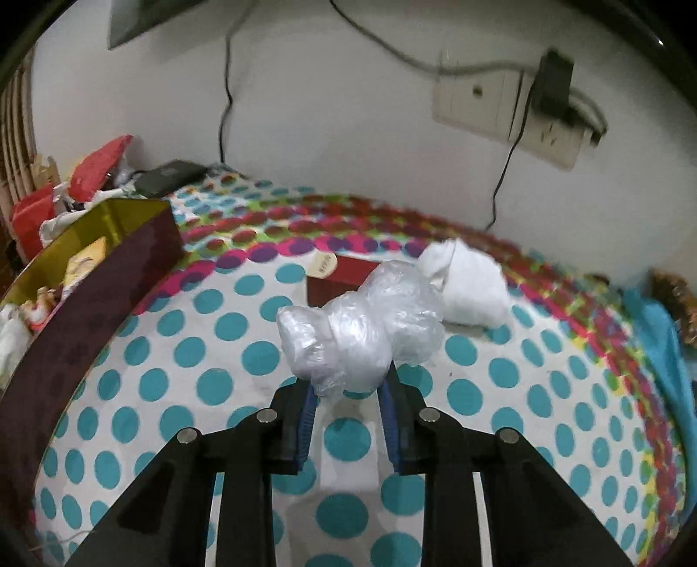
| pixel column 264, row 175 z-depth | 14.1 inches |
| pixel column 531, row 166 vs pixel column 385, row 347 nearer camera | pixel column 385, row 347 |
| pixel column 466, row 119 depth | 8.6 inches |
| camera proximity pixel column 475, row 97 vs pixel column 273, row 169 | pixel column 475, row 97 |
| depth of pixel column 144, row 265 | 6.7 inches |
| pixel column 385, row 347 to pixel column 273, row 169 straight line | 13.4 inches |
